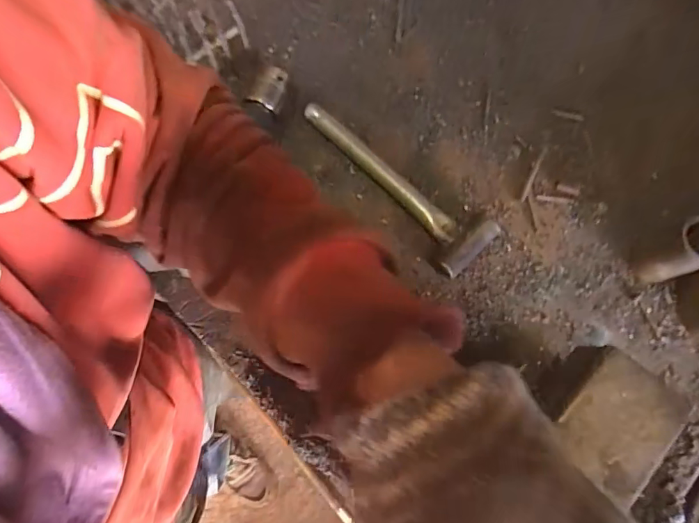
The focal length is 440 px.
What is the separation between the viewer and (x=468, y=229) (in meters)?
0.435

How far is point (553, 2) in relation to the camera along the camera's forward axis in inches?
20.42

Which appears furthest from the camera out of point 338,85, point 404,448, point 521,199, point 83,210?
point 338,85

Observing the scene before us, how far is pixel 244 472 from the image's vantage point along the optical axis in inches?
43.96

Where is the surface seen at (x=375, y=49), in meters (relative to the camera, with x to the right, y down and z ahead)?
(0.031, -0.250, 0.512)

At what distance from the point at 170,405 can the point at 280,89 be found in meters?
0.336

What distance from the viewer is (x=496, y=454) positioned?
135 mm

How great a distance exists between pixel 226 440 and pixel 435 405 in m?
1.074

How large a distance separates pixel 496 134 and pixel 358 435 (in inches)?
16.88

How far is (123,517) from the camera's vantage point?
0.343 meters

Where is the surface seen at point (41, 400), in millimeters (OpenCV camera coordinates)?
(-125, 56, 176)

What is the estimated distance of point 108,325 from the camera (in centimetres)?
30.0

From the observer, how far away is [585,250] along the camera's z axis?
1.472 feet

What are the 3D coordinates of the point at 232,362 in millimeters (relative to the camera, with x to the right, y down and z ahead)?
(-115, 100, 429)

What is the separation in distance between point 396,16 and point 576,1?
0.713ft

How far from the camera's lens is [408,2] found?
52.2cm

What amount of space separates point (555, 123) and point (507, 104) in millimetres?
56

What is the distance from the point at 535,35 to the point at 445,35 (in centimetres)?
10.6

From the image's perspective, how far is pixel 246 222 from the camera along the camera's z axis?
0.678 ft

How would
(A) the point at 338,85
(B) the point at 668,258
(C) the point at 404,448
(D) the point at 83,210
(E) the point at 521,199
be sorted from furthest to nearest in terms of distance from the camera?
(A) the point at 338,85
(E) the point at 521,199
(B) the point at 668,258
(D) the point at 83,210
(C) the point at 404,448

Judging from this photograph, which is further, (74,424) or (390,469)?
(74,424)

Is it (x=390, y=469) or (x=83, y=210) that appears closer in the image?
(x=390, y=469)

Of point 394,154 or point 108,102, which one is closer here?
point 108,102
